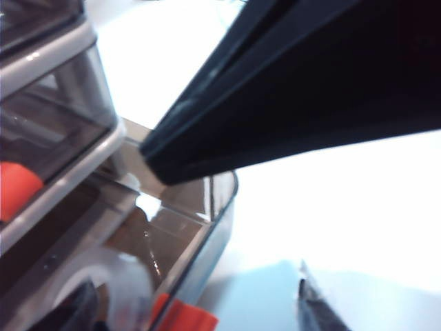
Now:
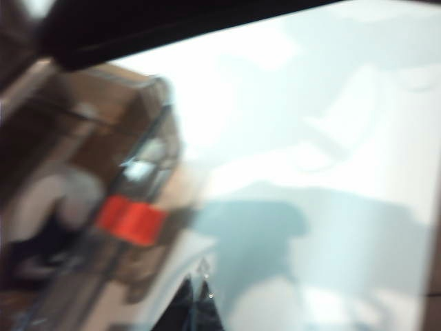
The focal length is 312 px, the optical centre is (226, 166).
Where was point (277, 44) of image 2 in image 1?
hidden
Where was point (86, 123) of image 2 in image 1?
[127, 195]
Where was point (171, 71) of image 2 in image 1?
hidden
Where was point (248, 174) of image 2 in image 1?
[279, 250]
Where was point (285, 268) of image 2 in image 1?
out of view
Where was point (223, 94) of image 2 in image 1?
hidden
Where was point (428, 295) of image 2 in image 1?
out of view
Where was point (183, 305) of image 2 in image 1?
on the gripper
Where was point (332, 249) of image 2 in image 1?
out of view
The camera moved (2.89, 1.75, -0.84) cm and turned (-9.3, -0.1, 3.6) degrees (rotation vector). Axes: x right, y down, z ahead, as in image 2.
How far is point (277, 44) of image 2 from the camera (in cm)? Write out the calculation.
Match in image 1: hidden, so can't triangulate
Estimated depth ≈ 38.1 cm
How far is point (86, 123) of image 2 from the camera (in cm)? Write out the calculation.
Match in image 1: (127, 195)
Lens distortion: small
Without the rotation = (127, 195) rotated by (9.3, 0.1, -3.6) degrees = (128, 150)
Parallax in x = 128 − 86 = 42 px
Pixels from centre = 128 − 226 = -98 px
Depth = (focal length × move right − pixels from centre × move ahead) / parallax = (312 × 2.89 − (-98) × (-0.84)) / 42 = (901.68 − 82.32) / 42 = 819.36 / 42 = 19.5 cm
